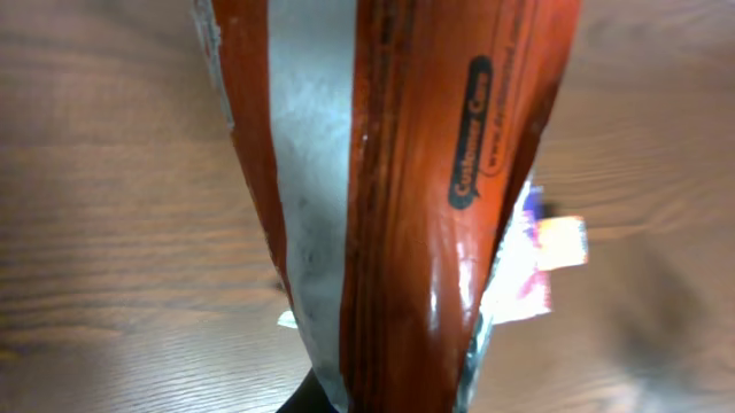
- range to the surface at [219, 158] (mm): 305
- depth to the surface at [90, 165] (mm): 272
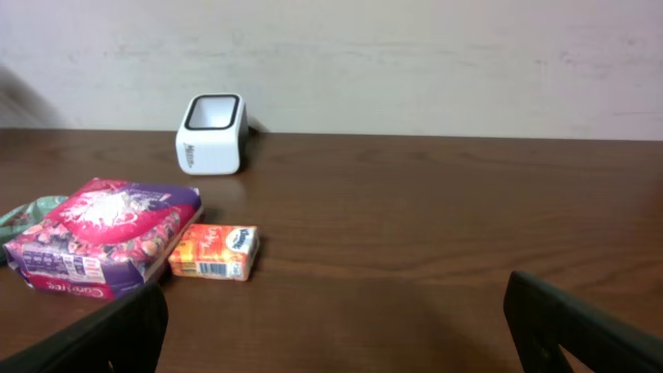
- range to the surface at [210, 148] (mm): 460
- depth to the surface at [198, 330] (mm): 271
